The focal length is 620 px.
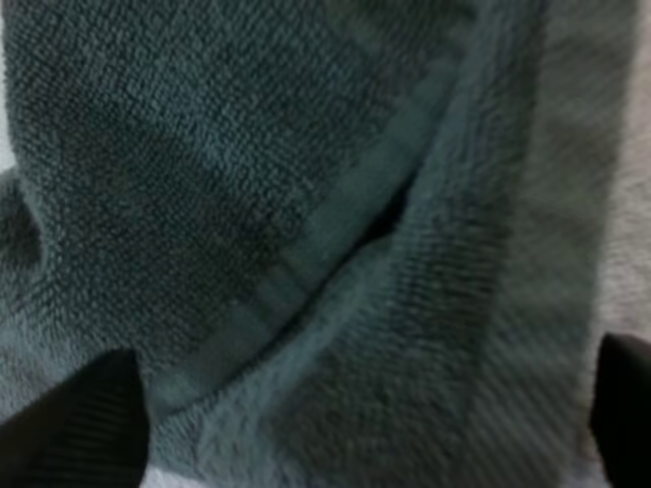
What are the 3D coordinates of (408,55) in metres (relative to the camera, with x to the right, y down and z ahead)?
(0.014, -0.038, 0.118)

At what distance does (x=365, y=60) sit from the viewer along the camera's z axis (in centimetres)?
11.9

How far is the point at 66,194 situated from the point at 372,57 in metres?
0.070

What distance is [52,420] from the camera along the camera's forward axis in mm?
82

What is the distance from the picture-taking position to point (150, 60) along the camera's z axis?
12.8 centimetres

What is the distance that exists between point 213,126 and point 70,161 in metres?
0.033

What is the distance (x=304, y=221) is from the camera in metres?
0.125

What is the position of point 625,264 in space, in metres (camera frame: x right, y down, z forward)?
(0.051, 0.002, 0.109)

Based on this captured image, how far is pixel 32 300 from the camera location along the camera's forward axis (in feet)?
0.439

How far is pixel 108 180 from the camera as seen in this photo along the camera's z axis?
134 mm

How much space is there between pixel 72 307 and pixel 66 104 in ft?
0.142

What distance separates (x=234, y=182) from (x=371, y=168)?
0.093ft

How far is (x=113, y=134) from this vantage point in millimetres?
134

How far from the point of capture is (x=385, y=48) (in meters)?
0.118

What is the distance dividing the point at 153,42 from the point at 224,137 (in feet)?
0.081

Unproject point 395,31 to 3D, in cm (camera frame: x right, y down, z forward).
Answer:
(1.2, -4.2, 11.7)

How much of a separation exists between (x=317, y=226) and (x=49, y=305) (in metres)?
0.061

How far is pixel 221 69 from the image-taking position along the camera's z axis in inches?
4.88
